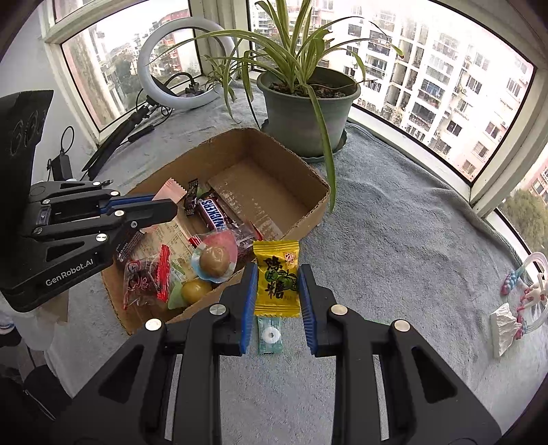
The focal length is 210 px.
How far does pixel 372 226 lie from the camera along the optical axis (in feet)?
0.856

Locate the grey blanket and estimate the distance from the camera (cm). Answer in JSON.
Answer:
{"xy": [393, 267], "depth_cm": 22.9}

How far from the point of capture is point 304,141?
0.296 meters

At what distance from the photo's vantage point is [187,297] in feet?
0.570

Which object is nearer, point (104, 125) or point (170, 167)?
point (170, 167)

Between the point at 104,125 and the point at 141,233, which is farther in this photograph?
the point at 104,125

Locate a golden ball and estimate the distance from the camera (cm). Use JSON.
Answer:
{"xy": [193, 290], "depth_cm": 17.3}

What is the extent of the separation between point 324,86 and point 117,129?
1.412 feet

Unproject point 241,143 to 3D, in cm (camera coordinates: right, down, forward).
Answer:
(-5.0, -10.7, 29.8)

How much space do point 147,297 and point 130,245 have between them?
7.0 cm

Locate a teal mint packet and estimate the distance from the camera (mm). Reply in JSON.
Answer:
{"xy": [270, 334], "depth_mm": 193}

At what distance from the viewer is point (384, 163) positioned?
325mm

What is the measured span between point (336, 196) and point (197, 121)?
337 millimetres

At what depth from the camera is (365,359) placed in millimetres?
50

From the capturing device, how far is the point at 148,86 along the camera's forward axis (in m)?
0.339

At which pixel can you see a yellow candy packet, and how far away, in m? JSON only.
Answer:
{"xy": [276, 277], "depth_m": 0.117}

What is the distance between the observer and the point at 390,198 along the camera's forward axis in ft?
0.936

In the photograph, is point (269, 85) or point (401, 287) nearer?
point (401, 287)

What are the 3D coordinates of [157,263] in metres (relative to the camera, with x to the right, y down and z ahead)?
(-0.106, 0.043, 0.165)

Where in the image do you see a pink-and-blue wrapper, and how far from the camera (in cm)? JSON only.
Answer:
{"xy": [214, 259], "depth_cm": 17.1}

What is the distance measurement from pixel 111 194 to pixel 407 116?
0.453 metres

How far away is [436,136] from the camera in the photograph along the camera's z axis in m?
0.286
